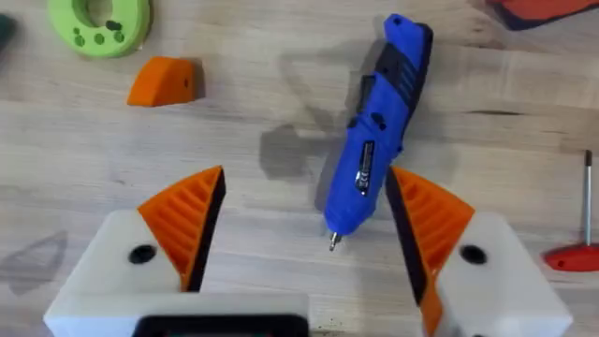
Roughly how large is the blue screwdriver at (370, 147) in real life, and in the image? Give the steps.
Actual size ≈ 21.2 cm
Edges: (339, 241), (412, 22)
Size in the image = √((412 - 339)² + (241 - 22)²) = 231 px
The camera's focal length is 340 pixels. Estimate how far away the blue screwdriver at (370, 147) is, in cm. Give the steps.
Distance from the camera = focal length × actual size / size in the image = 340 × 21.2 / 231 = 31.2 cm
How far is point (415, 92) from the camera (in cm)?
29.7
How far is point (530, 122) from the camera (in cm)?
33.2
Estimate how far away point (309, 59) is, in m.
0.328
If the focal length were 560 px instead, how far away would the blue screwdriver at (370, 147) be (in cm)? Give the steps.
Distance from the camera = focal length × actual size / size in the image = 560 × 21.2 / 231 = 51.4 cm
